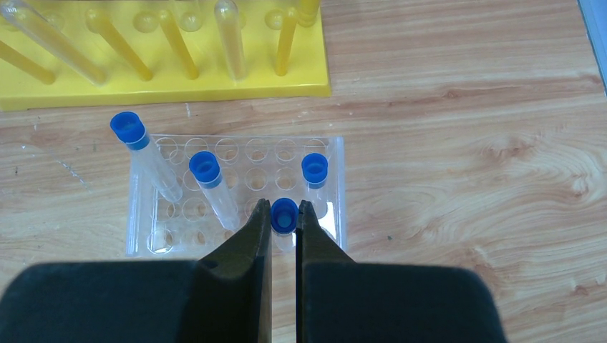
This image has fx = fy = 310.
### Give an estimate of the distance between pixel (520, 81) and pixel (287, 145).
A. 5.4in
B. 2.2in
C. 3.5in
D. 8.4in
D

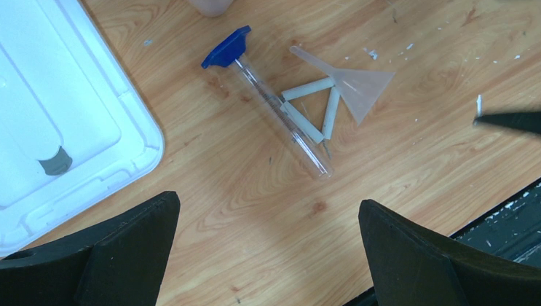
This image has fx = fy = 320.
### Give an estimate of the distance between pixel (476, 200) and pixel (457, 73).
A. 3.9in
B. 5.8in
B

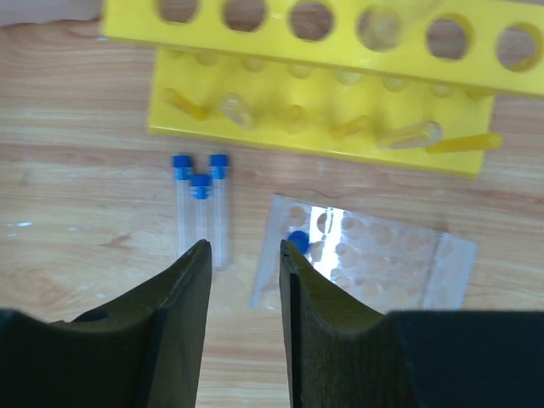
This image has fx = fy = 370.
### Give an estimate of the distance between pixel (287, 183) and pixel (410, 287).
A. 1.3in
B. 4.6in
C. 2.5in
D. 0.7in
B

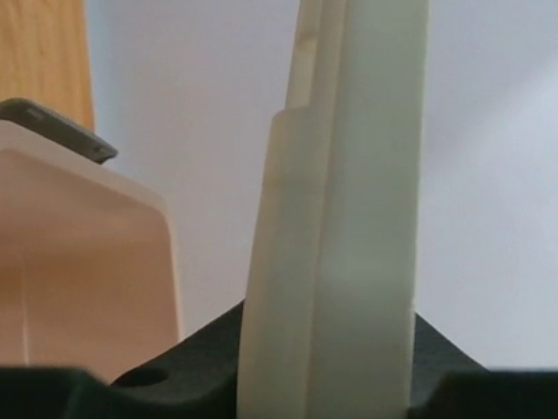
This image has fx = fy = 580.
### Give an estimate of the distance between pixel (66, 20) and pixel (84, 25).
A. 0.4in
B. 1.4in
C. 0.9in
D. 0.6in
B

